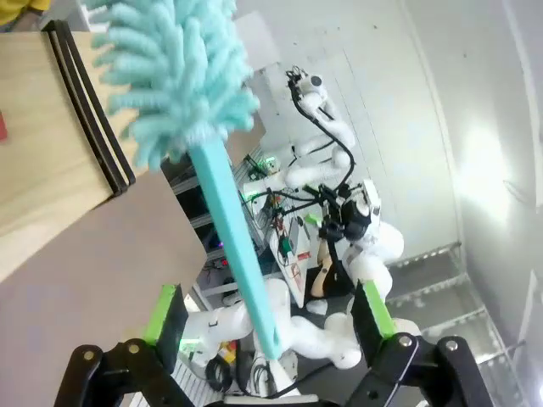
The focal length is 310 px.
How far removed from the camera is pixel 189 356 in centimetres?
97.9

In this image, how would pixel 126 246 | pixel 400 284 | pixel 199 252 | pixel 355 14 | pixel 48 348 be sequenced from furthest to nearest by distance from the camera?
pixel 400 284, pixel 355 14, pixel 199 252, pixel 126 246, pixel 48 348

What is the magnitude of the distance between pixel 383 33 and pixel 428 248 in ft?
11.86

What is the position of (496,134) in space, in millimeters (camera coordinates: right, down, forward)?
(2283, -746, 2364)

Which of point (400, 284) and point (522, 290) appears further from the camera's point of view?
point (400, 284)

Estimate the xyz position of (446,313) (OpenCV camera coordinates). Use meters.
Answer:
(2.772, 1.573, 3.953)

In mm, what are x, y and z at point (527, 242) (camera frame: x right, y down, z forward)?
(2560, 312, 2213)

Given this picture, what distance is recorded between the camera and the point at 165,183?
1.08m

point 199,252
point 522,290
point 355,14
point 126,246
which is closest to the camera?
point 126,246

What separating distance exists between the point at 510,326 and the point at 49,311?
170.89 inches

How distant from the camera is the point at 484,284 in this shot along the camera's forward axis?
3537 mm

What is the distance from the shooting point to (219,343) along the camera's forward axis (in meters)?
1.03

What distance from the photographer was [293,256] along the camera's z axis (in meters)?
2.91

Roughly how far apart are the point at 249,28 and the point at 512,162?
8.791 ft

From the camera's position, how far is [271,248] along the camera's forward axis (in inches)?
94.66

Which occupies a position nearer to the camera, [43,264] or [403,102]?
[43,264]

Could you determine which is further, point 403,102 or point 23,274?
point 403,102

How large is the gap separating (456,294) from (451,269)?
0.67 metres

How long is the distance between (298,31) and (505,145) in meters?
2.97

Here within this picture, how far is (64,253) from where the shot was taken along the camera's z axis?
566 mm

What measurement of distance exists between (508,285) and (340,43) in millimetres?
3791

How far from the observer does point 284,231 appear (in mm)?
2904

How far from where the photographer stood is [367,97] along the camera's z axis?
156.08 inches
